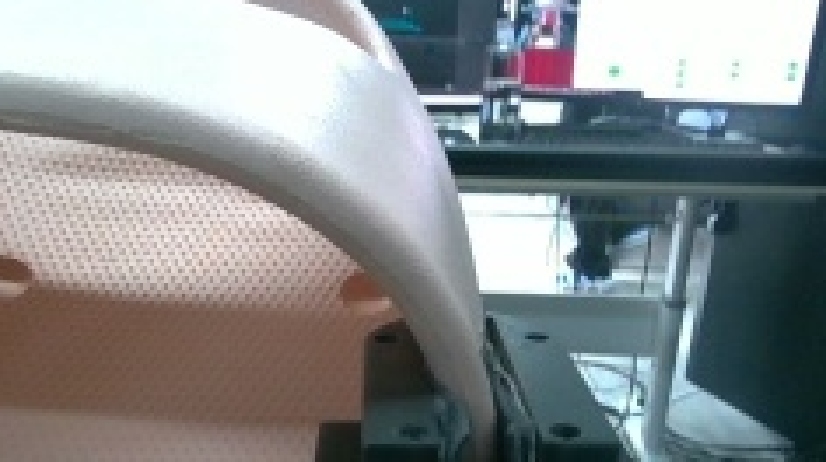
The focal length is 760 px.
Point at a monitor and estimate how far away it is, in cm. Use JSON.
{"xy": [663, 5], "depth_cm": 144.8}
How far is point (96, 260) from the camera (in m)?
0.184
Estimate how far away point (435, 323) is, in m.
0.086
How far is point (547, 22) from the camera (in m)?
1.528
